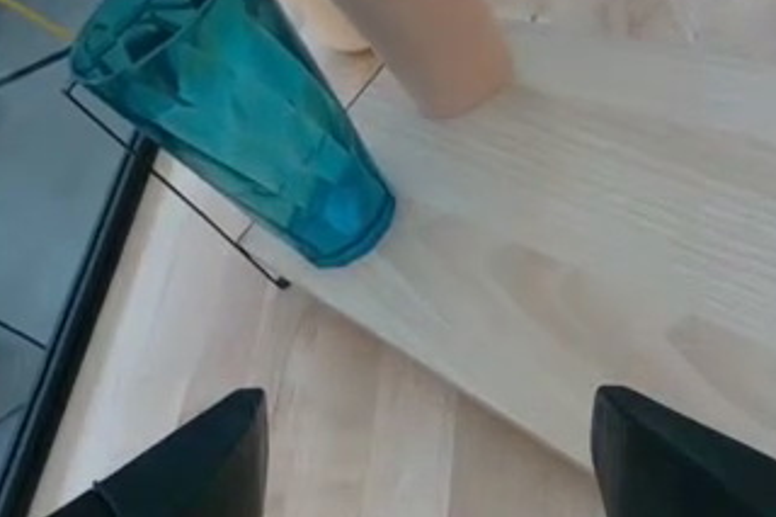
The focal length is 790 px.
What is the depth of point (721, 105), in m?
0.342
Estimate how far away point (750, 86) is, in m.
0.340
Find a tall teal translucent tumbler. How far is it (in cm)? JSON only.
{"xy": [192, 57], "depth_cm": 29.8}
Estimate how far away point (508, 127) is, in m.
0.402
